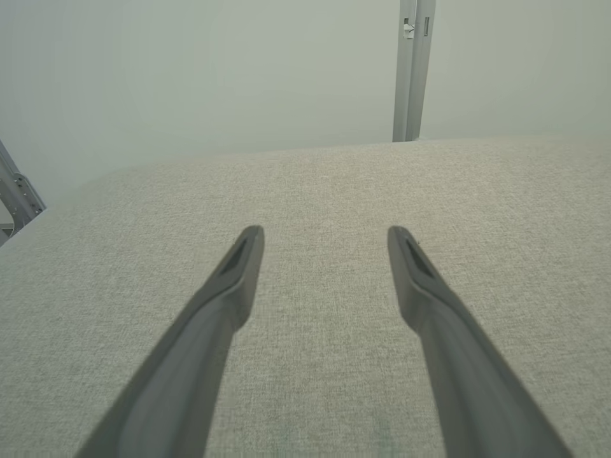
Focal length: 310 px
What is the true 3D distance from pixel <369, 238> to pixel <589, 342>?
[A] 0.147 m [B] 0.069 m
[A] 0.147 m
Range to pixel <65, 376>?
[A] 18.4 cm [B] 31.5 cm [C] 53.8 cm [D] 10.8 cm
[A] 18.4 cm
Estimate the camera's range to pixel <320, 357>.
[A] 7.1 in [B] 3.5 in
[A] 7.1 in
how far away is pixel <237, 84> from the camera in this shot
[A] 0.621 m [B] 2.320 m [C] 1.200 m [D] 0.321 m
[A] 0.621 m
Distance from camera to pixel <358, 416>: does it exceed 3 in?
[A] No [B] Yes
[B] Yes
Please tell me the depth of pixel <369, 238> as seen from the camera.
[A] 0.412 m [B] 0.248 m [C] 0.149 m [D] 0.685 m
[B] 0.248 m
